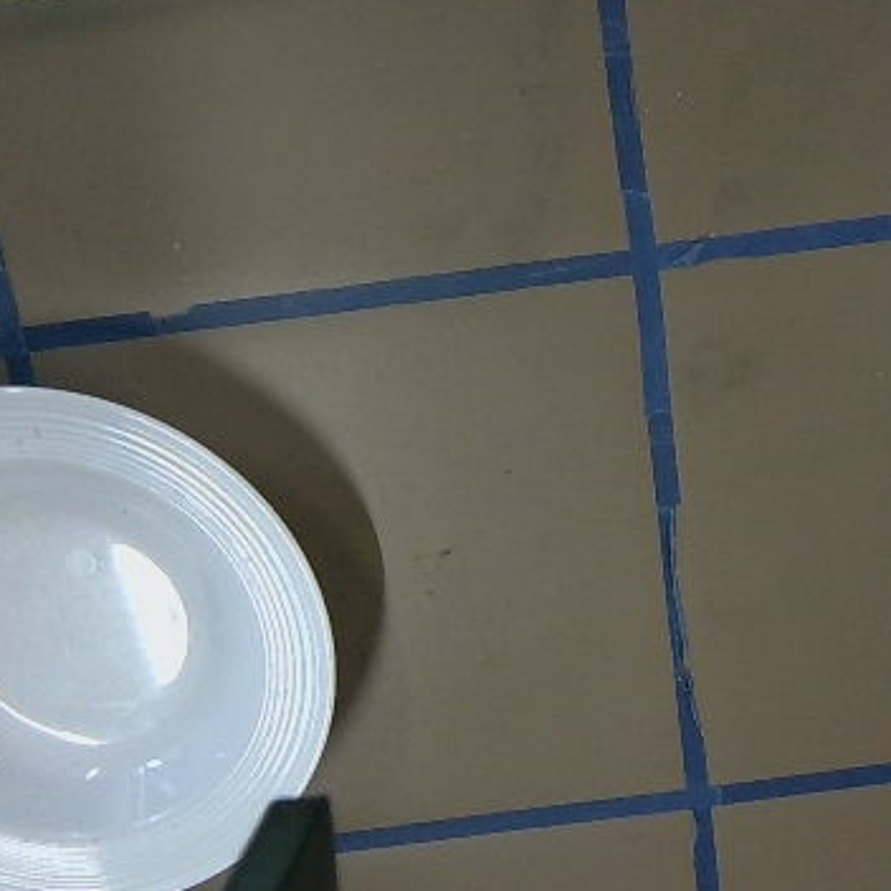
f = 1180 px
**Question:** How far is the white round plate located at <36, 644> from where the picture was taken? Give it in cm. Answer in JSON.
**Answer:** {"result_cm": 48.0}

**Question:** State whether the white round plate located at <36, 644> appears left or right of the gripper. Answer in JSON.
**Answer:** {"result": "left"}

